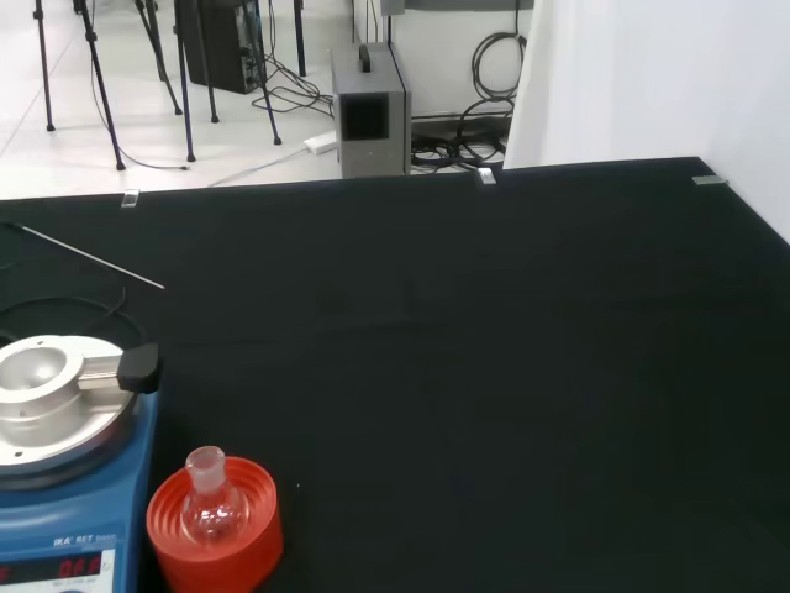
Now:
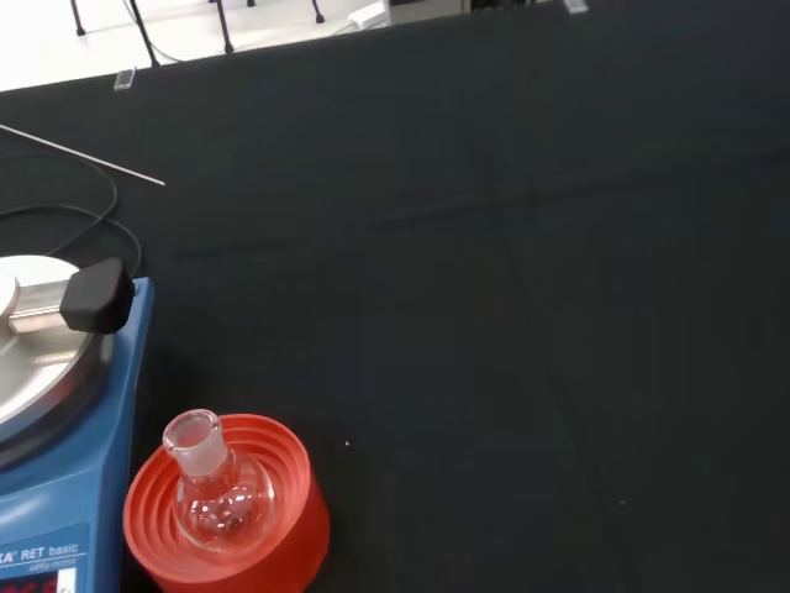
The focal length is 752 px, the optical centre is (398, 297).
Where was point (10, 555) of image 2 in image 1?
[68, 539]
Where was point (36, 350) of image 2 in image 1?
[90, 403]
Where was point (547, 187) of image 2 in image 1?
[453, 316]
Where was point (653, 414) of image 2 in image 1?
[508, 478]
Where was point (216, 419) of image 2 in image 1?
[222, 454]
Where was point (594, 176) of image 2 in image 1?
[487, 311]
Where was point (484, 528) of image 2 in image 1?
[389, 546]
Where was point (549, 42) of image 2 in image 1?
[465, 207]
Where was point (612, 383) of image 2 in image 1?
[484, 456]
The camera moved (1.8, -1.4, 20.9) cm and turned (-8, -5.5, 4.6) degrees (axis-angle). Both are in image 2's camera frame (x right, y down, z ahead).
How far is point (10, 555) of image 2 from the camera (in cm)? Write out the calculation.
In image 1: (68, 539)
Lens distortion: small
With the camera's turn undone = (68, 539) rotated by (8, 5.5, -4.6) degrees = (175, 442)
Shift in x = 175 − 10 = 165 px
Pixels from centre = 175 − 398 = -223 px
Depth = (focal length × move right − pixels from centre × move ahead) / shift = (752 × 1.8 − (-223) × 20.9) / 165 = (1353.6 − (-4660.7)) / 165 = 6014.3 / 165 = 36.5 cm
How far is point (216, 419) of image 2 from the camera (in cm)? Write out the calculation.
In image 1: (222, 454)
Lens distortion: small
With the camera's turn undone = (222, 454) rotated by (8, 5.5, -4.6) degrees = (308, 355)
Shift in x = 308 − 216 = 92 px
Pixels from centre = 308 − 398 = -90 px
Depth = (focal length × move right − pixels from centre × move ahead) / shift = (752 × 1.8 − (-90) × 20.9) / 92 = (1353.6 − (-1881)) / 92 = 3234.6 / 92 = 35.2 cm
